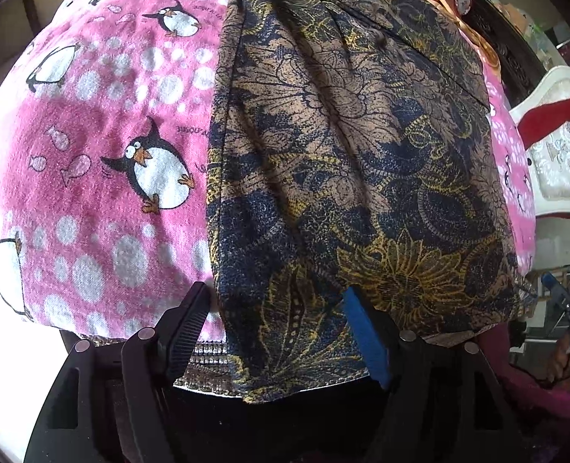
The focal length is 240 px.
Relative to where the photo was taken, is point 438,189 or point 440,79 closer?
point 438,189

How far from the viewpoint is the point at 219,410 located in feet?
0.371

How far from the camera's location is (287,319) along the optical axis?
0.372ft

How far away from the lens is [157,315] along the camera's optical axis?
0.099m

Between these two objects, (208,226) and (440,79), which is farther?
(440,79)

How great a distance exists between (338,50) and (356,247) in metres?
0.167

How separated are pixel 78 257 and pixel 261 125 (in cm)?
12.4

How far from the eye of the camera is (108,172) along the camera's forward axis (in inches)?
3.83

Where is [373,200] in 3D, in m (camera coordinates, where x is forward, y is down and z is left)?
(0.153, -0.021, -0.060)

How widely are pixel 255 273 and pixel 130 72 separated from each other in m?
0.155

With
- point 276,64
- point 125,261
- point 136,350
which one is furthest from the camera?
point 276,64

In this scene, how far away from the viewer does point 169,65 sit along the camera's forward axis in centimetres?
11.9

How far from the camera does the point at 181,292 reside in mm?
107

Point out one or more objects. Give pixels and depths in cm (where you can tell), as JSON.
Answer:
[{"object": "white ornate chair", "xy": [558, 147]}, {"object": "pink penguin-print blanket", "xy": [87, 151], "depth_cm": 9.1}]

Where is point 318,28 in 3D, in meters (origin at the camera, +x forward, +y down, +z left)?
(0.158, -0.186, -0.033)

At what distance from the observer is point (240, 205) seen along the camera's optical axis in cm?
11.6

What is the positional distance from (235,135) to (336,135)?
0.062 metres

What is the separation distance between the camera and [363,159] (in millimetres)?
156
